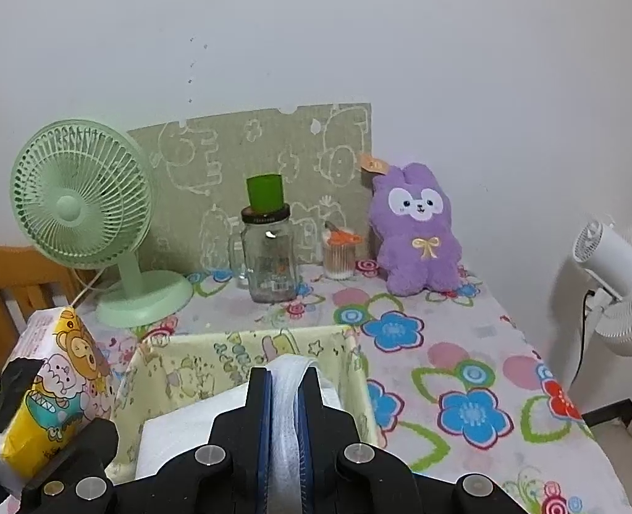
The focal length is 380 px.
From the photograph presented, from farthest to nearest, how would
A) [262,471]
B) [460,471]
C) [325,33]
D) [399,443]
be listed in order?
1. [325,33]
2. [399,443]
3. [460,471]
4. [262,471]

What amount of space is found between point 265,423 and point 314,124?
1.920ft

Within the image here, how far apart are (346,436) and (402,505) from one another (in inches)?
1.14

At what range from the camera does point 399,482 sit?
0.066m

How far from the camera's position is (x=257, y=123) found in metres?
0.605

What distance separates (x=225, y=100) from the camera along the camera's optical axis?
0.585m

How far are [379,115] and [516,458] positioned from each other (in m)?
0.540

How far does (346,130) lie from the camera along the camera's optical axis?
0.618 meters

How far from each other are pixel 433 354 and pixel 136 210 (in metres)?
0.408

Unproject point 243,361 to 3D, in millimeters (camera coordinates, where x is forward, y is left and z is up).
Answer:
(330, 65, -94)

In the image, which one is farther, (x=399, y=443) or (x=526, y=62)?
(x=526, y=62)

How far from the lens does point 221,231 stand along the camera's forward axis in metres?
0.672

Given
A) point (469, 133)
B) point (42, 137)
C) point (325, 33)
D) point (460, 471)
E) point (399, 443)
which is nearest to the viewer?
point (460, 471)

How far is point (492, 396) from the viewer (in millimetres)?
355

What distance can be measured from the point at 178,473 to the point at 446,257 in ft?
1.788

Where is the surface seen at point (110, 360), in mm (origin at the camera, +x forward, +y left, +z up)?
(448, 277, -138)

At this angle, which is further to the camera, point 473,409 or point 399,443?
point 473,409

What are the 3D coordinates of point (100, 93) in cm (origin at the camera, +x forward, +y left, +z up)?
(55.3, 37.3, 30.0)

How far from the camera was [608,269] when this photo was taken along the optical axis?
0.552 metres

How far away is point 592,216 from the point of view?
698mm

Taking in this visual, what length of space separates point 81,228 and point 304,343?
321 millimetres

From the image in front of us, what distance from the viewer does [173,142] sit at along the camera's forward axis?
60.4cm

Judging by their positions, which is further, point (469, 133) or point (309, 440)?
point (469, 133)
